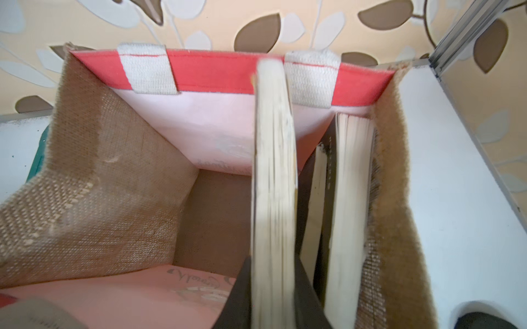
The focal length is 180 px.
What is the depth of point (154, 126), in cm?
20.4
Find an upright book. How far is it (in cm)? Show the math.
Pixel: (273, 170)
Opposite edges: (251, 193), (295, 194)
Span in the image = √((295 − 251)² + (194 − 193)²) = 44 px
Physical span ≈ 1.8 cm
Depth = focal length × physical span ÷ span in the image = 180 × 1.8 ÷ 44 = 7.4 cm
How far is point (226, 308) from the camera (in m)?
0.062
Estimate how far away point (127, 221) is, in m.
0.192
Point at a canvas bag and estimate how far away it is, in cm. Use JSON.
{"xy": [100, 184], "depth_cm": 15.5}
